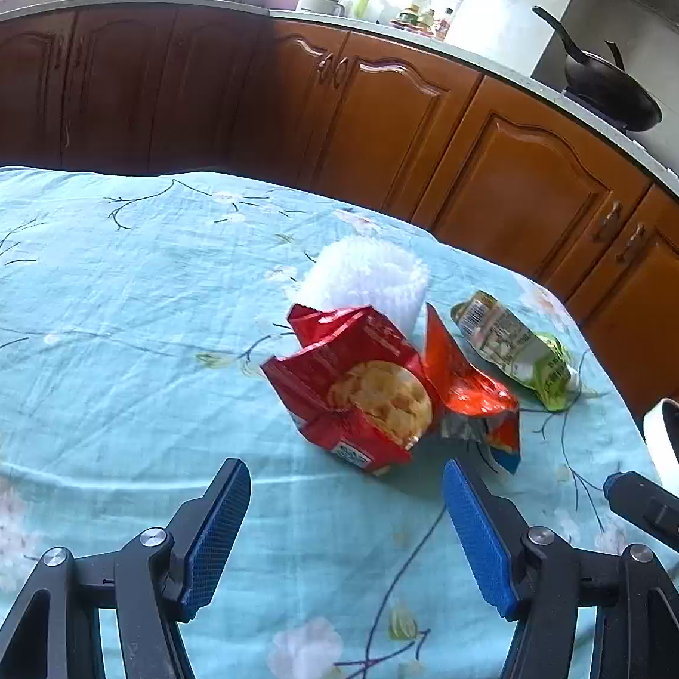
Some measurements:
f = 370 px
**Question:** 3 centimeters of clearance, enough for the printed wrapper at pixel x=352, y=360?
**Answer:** No

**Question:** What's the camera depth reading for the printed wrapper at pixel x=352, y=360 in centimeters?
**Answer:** 17.0

